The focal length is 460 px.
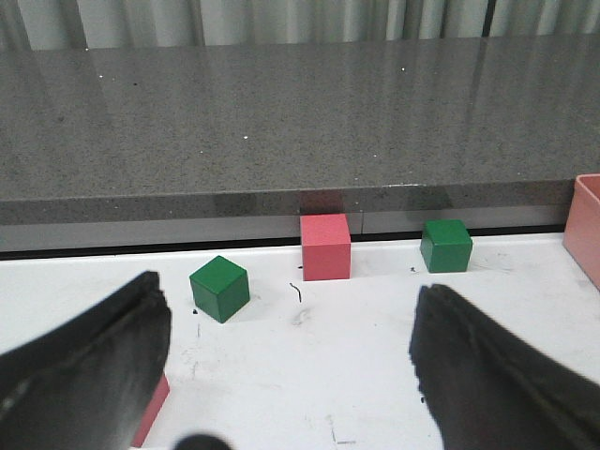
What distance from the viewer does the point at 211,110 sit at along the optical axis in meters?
0.79

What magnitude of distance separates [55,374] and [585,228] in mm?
626

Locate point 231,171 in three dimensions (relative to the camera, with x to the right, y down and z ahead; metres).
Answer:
(-0.095, -0.045, 0.625)

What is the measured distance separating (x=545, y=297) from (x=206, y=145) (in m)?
0.49

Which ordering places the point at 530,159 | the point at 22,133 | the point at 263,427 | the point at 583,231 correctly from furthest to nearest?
the point at 22,133, the point at 530,159, the point at 583,231, the point at 263,427

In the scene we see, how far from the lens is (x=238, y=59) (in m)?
1.01

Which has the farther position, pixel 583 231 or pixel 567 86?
pixel 567 86

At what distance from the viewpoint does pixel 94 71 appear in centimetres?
96.1

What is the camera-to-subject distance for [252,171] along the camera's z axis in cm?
62.4

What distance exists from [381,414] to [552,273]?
0.993ft

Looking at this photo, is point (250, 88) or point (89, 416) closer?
point (89, 416)

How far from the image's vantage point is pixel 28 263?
0.62 m

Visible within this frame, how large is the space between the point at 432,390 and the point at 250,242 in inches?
21.63

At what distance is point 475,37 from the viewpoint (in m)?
1.10

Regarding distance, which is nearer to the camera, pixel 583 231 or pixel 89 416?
pixel 89 416

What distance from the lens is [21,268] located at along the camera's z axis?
2.017 ft

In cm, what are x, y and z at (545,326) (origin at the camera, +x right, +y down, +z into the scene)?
(27.2, 13.6, 51.5)

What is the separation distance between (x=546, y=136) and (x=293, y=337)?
479mm

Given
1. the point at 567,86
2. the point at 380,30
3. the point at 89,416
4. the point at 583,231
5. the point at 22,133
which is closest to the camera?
the point at 89,416

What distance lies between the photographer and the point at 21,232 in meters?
0.61

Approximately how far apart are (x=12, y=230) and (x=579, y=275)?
2.388ft

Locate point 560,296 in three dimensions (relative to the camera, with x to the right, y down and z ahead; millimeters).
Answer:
(308, 110, 550)

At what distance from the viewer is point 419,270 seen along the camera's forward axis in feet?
1.95
